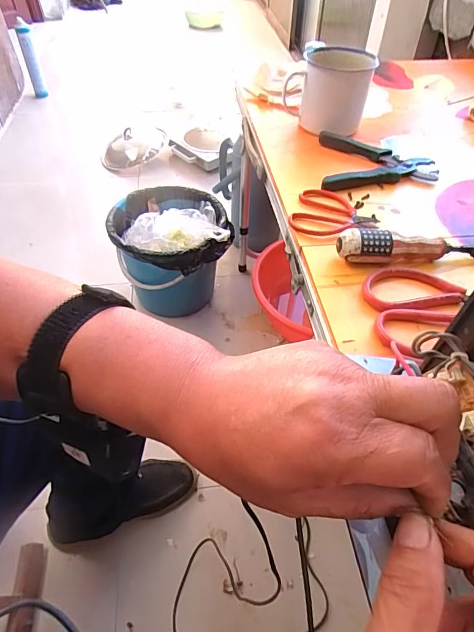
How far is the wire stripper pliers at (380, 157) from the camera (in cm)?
55.2
